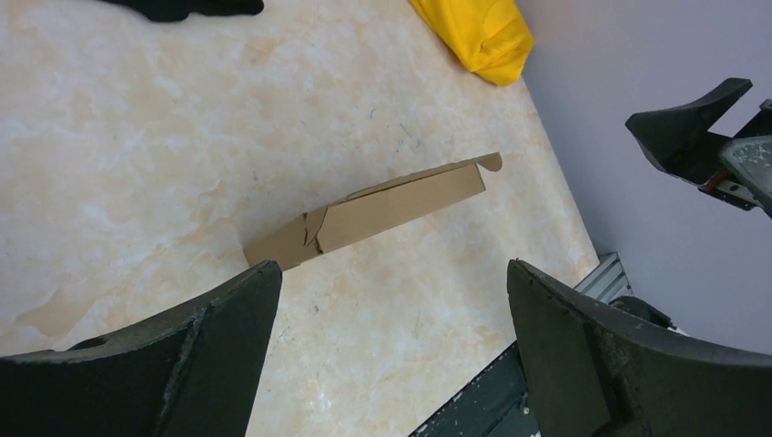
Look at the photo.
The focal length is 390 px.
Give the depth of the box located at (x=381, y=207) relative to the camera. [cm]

30.2 centimetres or so.

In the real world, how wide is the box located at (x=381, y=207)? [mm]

I'd put it at 35 millimetres.

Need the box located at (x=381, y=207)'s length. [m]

I'd put the box located at (x=381, y=207) at 0.258 metres.

